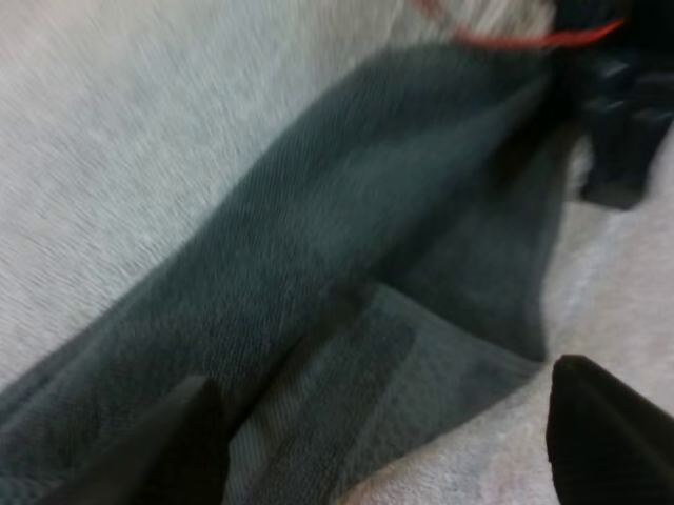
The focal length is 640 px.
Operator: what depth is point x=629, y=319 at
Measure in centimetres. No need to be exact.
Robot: 28 centimetres.
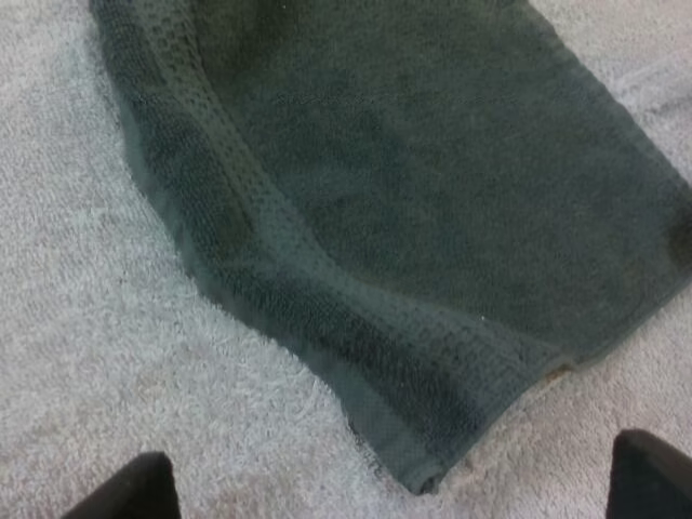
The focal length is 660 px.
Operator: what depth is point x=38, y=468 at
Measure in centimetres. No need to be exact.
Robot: 24 centimetres.
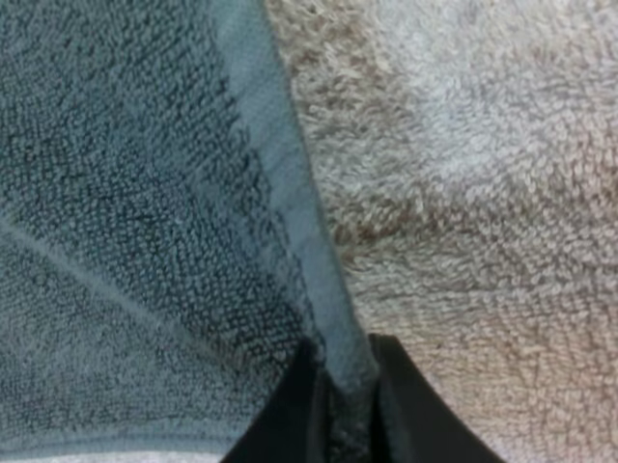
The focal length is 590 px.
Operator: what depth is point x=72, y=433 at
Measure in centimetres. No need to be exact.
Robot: 17 centimetres.
